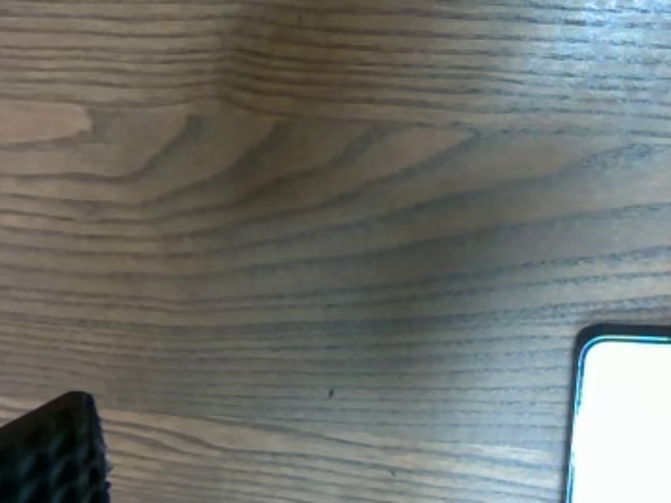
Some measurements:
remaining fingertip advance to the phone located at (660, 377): 9.4 cm
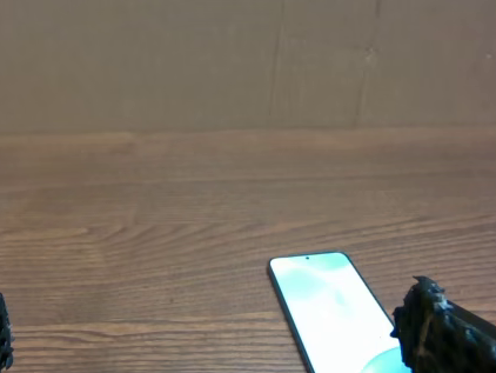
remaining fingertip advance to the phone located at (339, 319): 14.5 cm
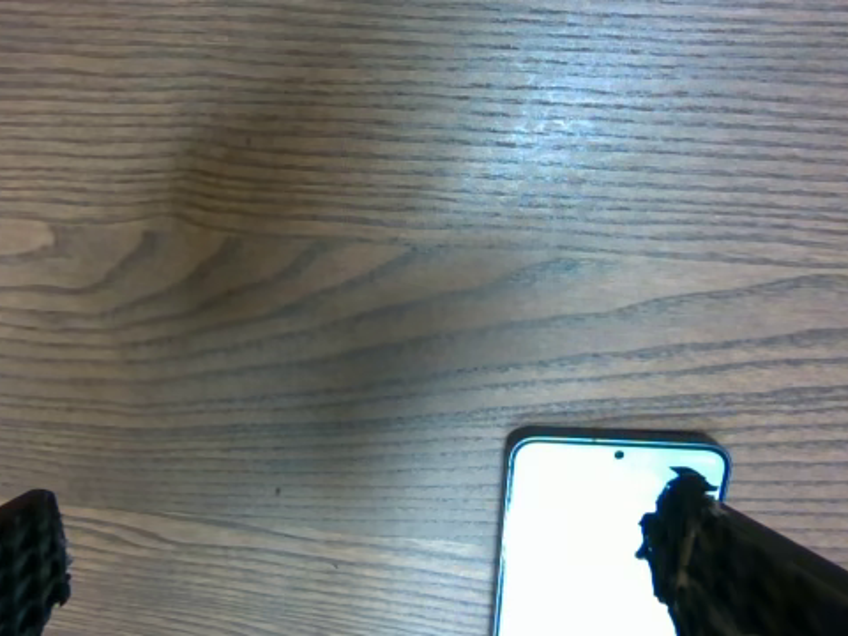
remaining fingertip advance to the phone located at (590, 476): 9.4 cm
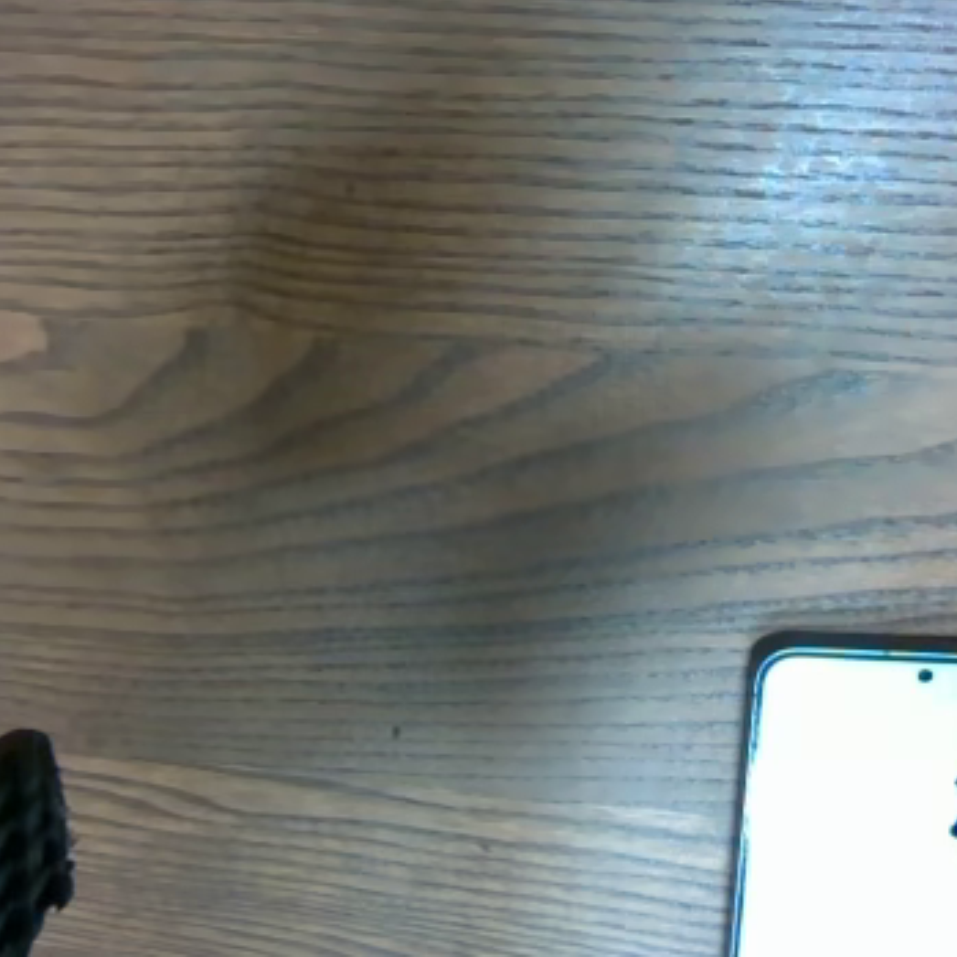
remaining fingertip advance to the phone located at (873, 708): 9.4 cm
